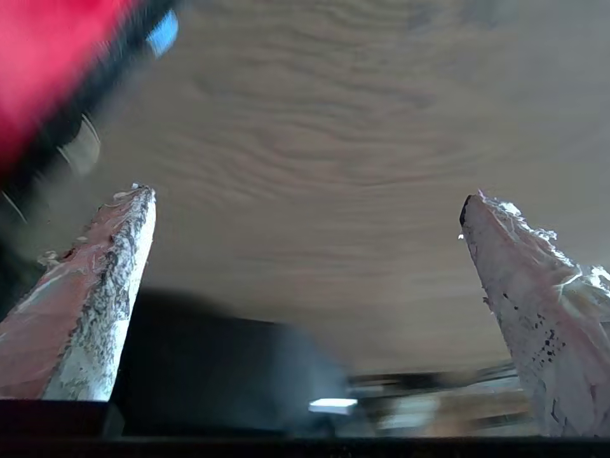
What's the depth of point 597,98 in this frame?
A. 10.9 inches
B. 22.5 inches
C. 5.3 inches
A. 10.9 inches
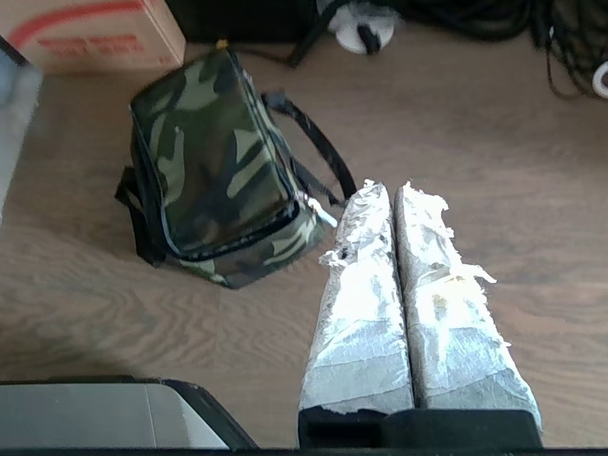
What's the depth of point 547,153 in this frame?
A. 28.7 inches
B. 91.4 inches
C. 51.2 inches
A. 28.7 inches
